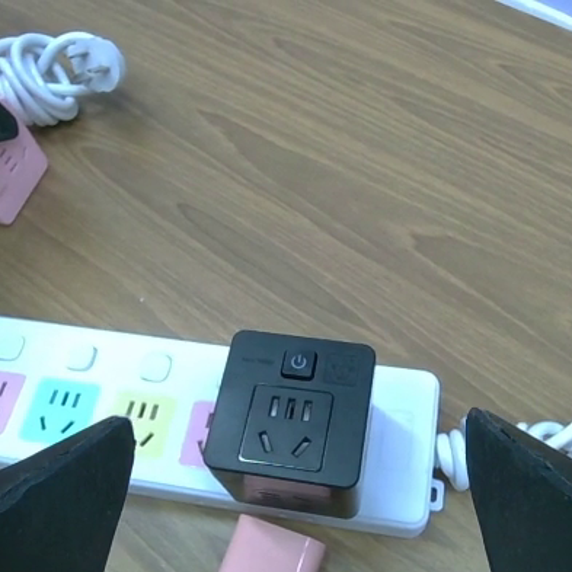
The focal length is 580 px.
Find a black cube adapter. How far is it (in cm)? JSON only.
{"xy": [290, 425], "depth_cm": 21.6}
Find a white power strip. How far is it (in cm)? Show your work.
Position in the image: (9, 386)
Opposite edges: (141, 494), (161, 338)
Size in pixels = sqrt((161 - 141)^2 + (494 - 338)^2) = 157 px
Real size ≈ 8.0 cm
Distance from the camera = focal length * real size / size in pixels = 580 * 8.0 / 157 = 29.6 cm
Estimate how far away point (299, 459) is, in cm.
21.0
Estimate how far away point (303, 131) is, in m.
0.406
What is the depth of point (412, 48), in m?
0.439
